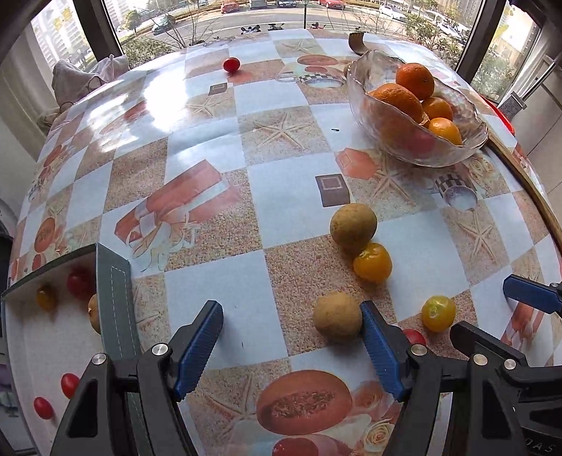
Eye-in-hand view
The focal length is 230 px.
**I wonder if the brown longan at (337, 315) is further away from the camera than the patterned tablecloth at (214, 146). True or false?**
False

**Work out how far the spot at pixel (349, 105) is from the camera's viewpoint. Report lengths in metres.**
0.192m

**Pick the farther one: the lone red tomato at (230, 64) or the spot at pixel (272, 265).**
The lone red tomato at (230, 64)

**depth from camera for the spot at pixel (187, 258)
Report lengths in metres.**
0.134m

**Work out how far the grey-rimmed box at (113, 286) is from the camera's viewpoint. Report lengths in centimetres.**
10.6cm

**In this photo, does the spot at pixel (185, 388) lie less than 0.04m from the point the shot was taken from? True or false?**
False

